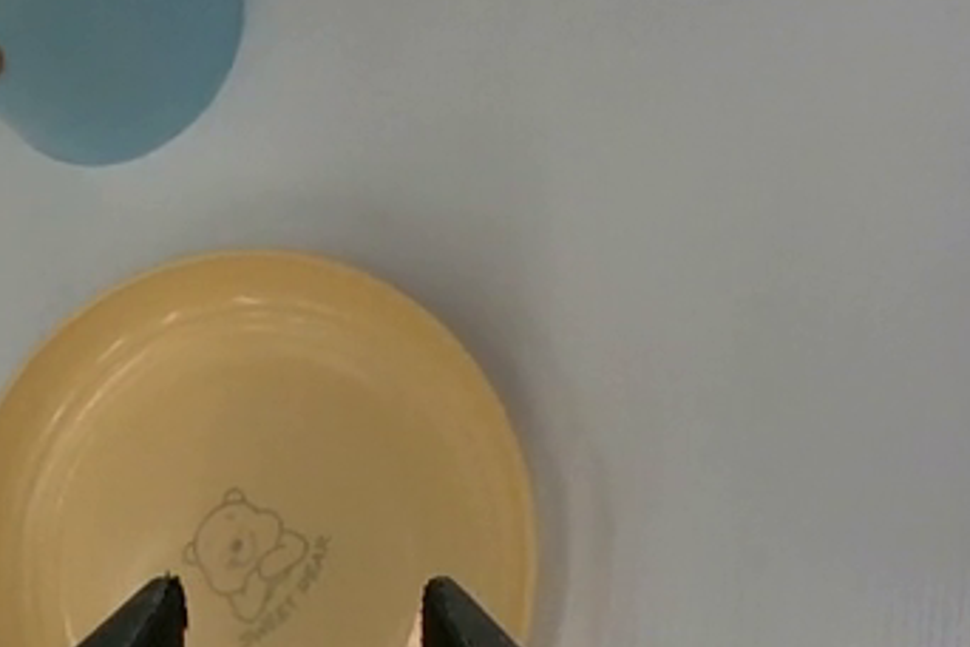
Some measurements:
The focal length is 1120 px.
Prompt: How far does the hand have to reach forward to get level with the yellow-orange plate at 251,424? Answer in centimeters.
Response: Looks like 16cm.

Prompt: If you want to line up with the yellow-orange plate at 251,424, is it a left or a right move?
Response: Confirmed: left.

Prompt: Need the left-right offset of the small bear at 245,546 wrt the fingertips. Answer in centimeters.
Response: Close to 2cm left.

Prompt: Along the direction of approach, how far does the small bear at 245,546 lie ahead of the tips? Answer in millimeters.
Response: Around 128mm to go.

